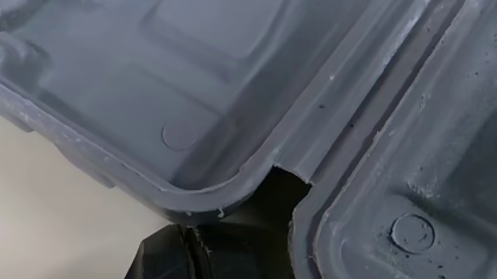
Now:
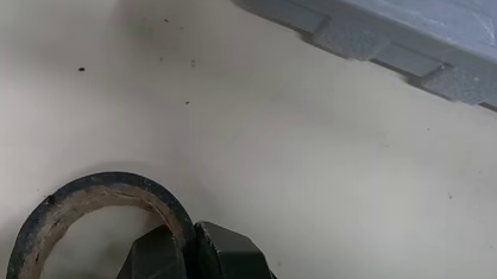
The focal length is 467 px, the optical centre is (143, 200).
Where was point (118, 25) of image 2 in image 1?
hidden
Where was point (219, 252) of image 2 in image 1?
on the gripper
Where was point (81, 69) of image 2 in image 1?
out of view
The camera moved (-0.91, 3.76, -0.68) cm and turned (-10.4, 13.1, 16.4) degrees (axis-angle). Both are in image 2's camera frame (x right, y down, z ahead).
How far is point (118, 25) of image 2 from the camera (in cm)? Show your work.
Same point in image 1: hidden, so can't triangulate
Estimated depth ≈ 10.4 cm
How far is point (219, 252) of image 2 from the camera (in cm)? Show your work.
Same point in image 1: it moves with the camera, so can't triangulate
Estimated depth ≈ 8.0 cm
